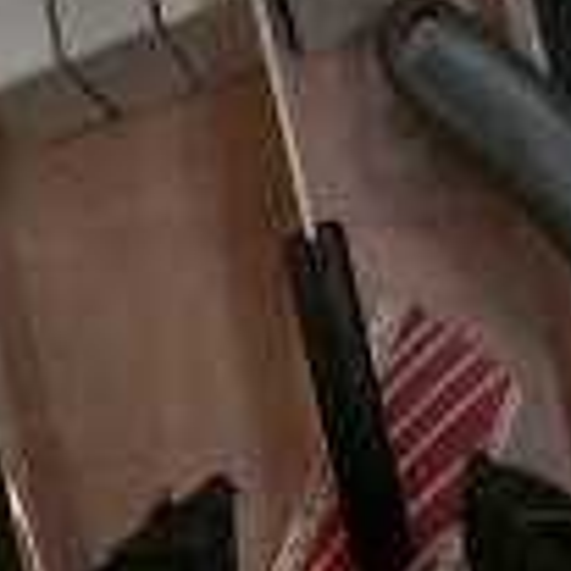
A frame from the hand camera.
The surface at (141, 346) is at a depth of 0.225 m.
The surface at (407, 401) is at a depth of 0.178 m.
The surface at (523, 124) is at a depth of 0.184 m.
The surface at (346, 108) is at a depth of 0.217 m.
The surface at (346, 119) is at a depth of 0.217 m.
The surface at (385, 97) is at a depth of 0.216 m.
